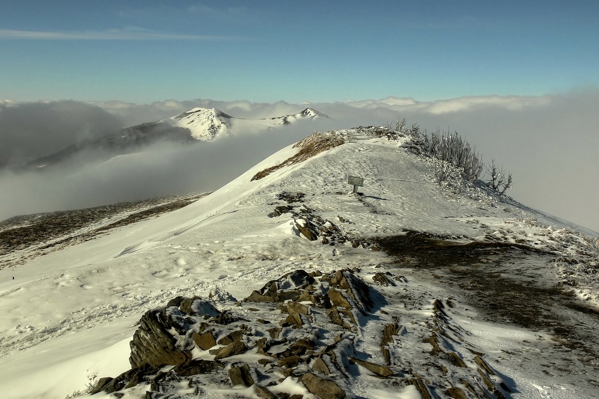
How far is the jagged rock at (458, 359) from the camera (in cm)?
679.3
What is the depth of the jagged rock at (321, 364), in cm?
577.0
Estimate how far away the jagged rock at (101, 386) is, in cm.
605.5
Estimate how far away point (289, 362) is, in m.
5.941
